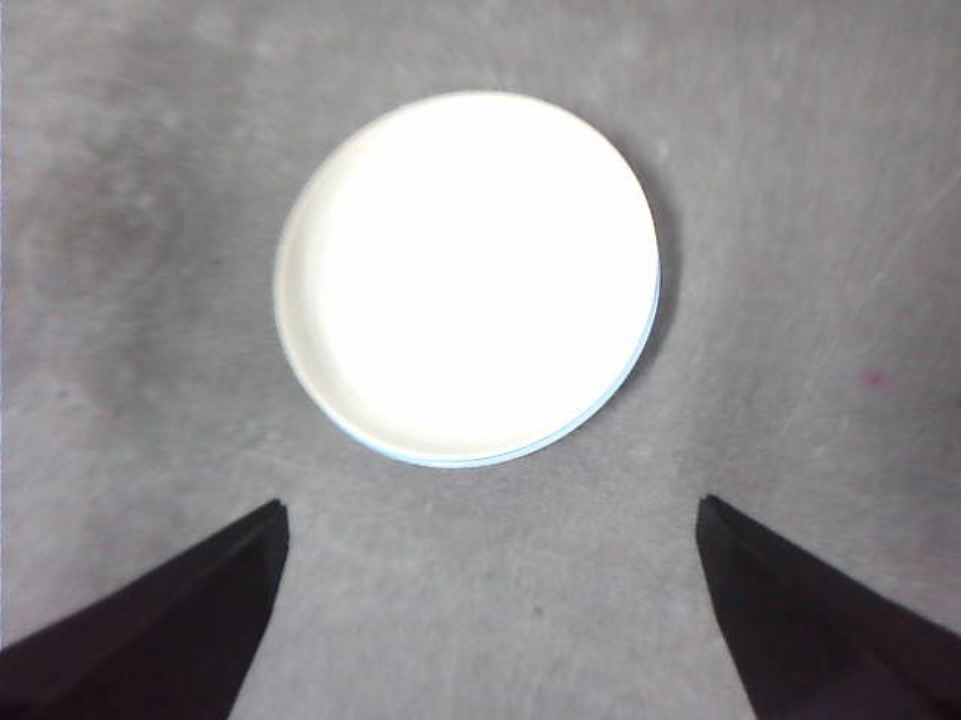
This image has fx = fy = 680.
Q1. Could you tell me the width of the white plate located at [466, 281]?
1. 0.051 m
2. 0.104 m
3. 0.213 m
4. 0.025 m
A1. 3

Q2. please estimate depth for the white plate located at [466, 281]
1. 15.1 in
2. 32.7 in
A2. 1

